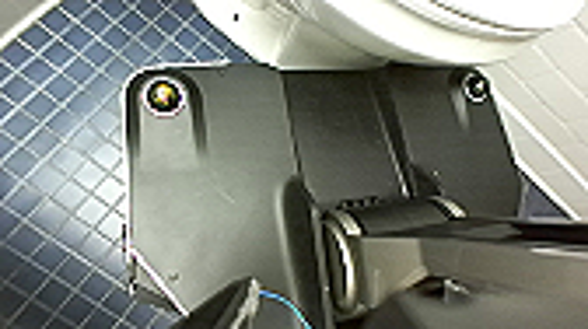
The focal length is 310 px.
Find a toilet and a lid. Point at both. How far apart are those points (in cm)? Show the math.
Toilet: pixel (306, 33), depth ≈ 59.4 cm
Lid: pixel (512, 15), depth ≈ 37.5 cm
Offset in the image plane ≈ 24.9 cm
Depth offset = 59.4 − 37.5 = 21.9 cm
Total distance = √(offset in the image plane² + depth offset²) = √(24.9² + 21.9²) = 33.2 cm
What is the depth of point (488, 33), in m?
0.387
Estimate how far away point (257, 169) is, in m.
0.432
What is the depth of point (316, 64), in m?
0.632
